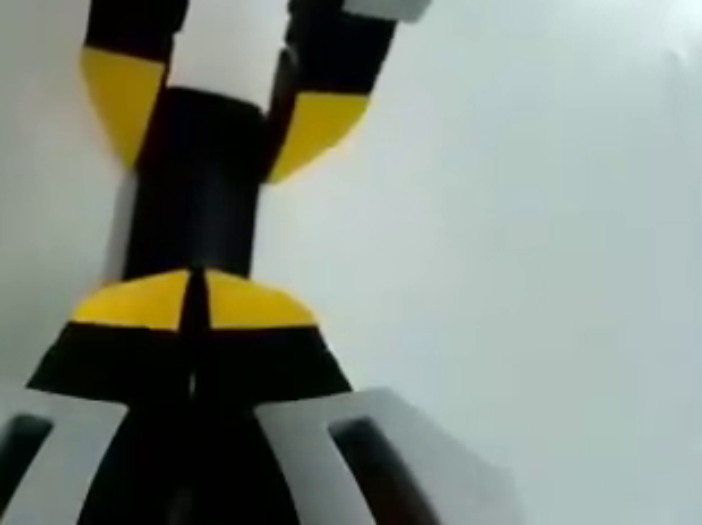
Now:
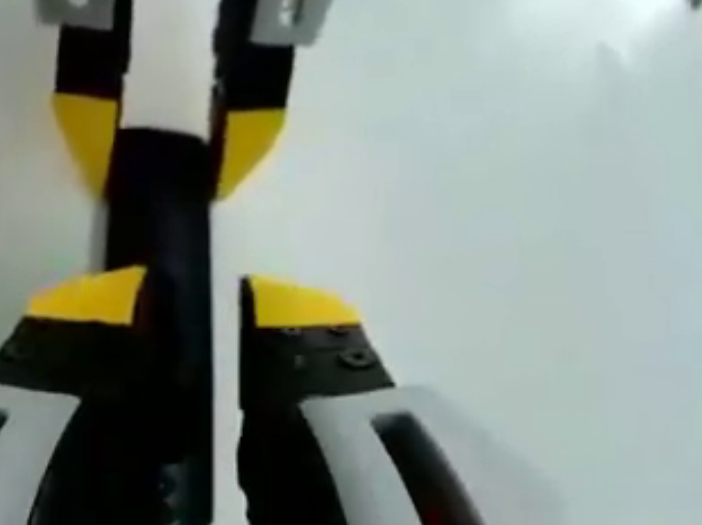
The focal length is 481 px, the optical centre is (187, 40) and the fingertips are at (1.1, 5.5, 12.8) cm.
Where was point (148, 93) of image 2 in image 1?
[200, 51]
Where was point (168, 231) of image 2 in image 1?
[208, 209]
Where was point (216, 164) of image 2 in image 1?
[275, 144]
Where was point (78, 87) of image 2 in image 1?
[116, 42]
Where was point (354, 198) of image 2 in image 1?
[416, 201]
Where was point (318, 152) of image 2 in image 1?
[382, 151]
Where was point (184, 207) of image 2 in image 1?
[230, 183]
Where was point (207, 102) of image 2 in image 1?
[272, 69]
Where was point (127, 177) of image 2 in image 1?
[166, 145]
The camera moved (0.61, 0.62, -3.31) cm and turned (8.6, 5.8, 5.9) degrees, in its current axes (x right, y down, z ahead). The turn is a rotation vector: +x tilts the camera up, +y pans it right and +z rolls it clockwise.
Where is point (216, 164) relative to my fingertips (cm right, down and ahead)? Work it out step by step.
Match in image 1: (275, 144)
Lens distortion: small
With the camera's turn undone = (275, 144) rotated by (-8.6, -5.8, -5.9) degrees = (242, 213)
Parallax in y = 213 - 164 = 49 px
Pixels from centre = 213 - 40 = 173 px
Depth = (focal length * move down - pixels from centre * move ahead) / parallax = (481 * 0.62 - 173 * (-3.31)) / 49 = (298.22 - (-572.63)) / 49 = 870.85 / 49 = 17.8 cm
Right of the camera = (x - centre x) * depth / focal length = (216 - 187) * 17.8 / 481 = 1.1 cm
Down from the camera = (y - centre y) * depth / focal length = (164 - 40) * 17.8 / 481 = 4.6 cm
Offset = (right, down, depth) - fingertips = (1.1, 4.6, 17.8) - (1.1, 5.5, 12.8) = (0.0, -0.9, 5.0) cm
Would the fingertips close on that exact spot? no
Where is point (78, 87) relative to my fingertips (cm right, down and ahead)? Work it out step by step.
Match in image 1: (116, 42)
Lens distortion: small
With the camera's turn undone = (116, 42) rotated by (-8.6, -5.8, -5.9) degrees = (68, 126)
Parallax in y = 126 - 87 = 39 px
Pixels from centre = 126 - 40 = 86 px
Depth = (focal length * move down - pixels from centre * move ahead) / parallax = (481 * 0.62 - 86 * (-3.31)) / 39 = (298.22 - (-284.66)) / 39 = 582.88 / 39 = 14.9 cm
Right of the camera = (x - centre x) * depth / focal length = (78 - 187) * 14.9 / 481 = -3.4 cm
Down from the camera = (y - centre y) * depth / focal length = (87 - 40) * 14.9 / 481 = 1.5 cm
Offset = (right, down, depth) - fingertips = (-3.4, 1.5, 14.9) - (1.1, 5.5, 12.8) = (-4.5, -4.0, 2.1) cm
Would the fingertips close on that exact spot? no
